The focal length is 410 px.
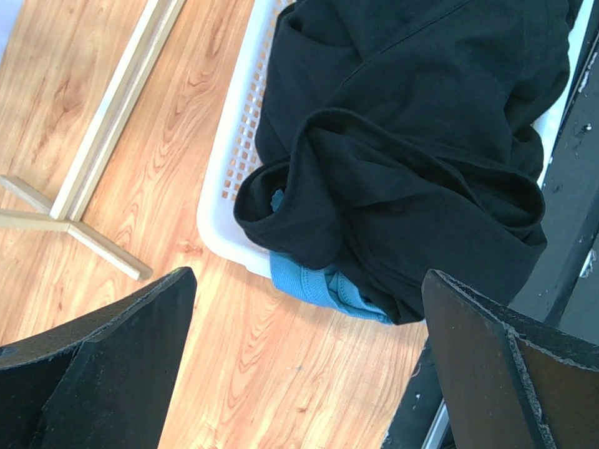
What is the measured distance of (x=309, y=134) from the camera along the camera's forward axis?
0.27 meters

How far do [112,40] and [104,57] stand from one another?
25mm

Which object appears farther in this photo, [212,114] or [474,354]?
[212,114]

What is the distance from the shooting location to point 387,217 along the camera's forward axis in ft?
0.88

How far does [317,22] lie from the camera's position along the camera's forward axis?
0.29 m

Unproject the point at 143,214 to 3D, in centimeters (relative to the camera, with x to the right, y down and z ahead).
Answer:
(-19.7, -1.2, 51.6)

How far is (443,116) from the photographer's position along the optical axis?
0.826 feet

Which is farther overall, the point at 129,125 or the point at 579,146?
the point at 129,125

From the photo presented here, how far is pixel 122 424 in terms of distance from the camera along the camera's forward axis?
93 mm

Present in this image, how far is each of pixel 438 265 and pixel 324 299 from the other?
0.09 meters

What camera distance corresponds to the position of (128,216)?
0.52 meters

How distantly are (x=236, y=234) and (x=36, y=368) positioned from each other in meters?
0.31

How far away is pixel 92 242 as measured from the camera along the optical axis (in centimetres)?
51.0

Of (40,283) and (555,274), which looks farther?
(40,283)

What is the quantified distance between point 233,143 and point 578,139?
1.067 feet

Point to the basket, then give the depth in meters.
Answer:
(220,224), 0.373 meters

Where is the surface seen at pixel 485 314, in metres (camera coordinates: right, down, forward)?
(0.045, 0.022, 0.096)

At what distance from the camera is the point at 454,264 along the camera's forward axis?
25.3 centimetres
